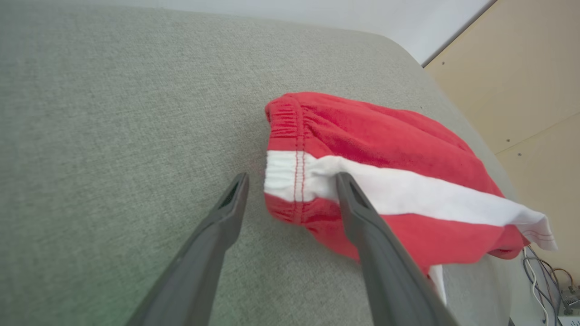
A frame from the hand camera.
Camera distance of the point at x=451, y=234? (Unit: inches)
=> approx. 4.8 in
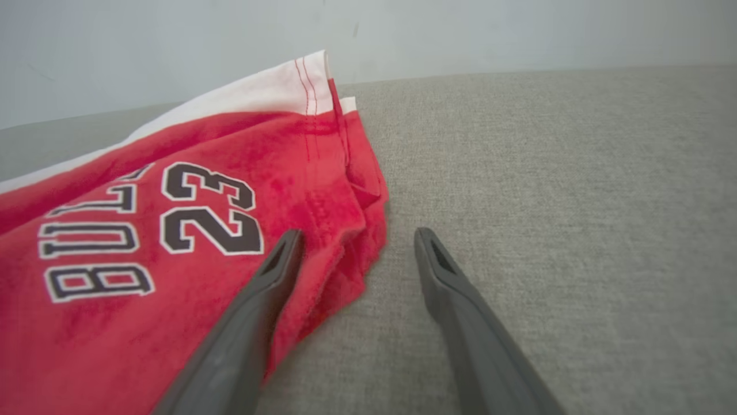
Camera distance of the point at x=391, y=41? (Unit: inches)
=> approx. 13.0 in
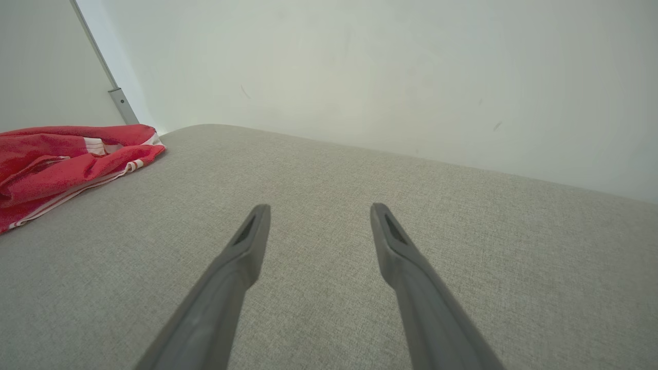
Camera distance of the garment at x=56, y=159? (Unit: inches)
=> approx. 12.3 in
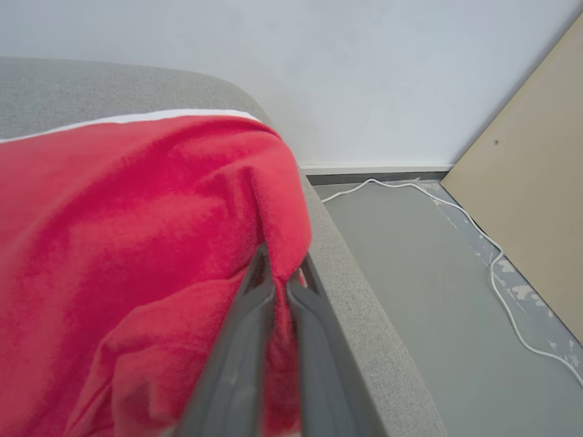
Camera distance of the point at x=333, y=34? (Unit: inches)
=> approx. 20.0 in
